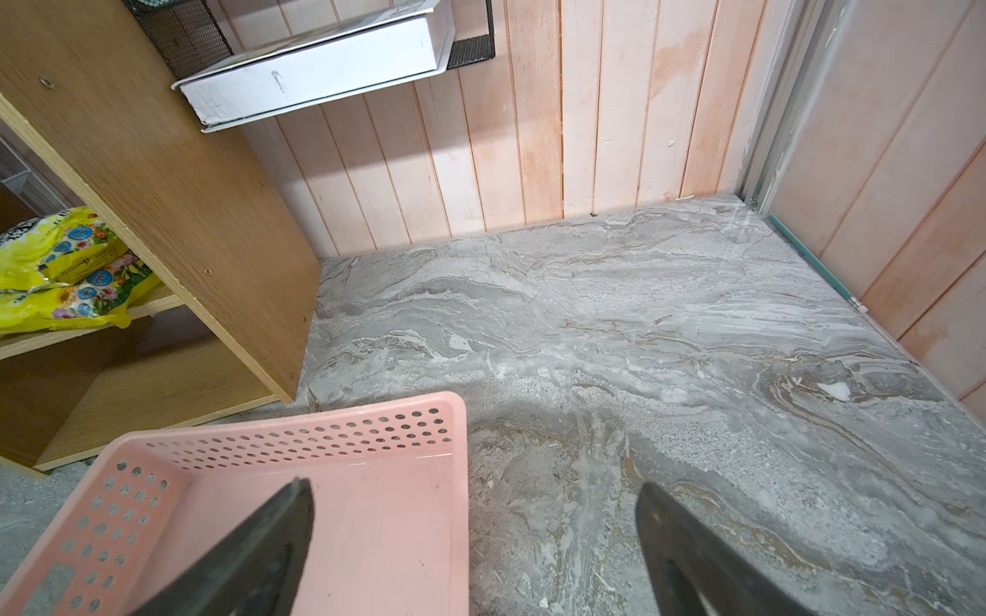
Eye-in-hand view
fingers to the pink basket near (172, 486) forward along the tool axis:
17 centimetres
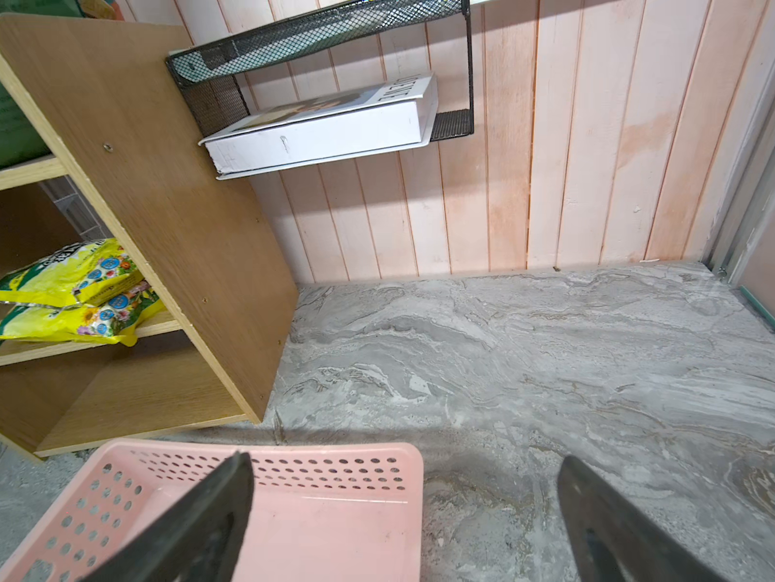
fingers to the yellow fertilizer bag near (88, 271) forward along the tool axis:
21 centimetres
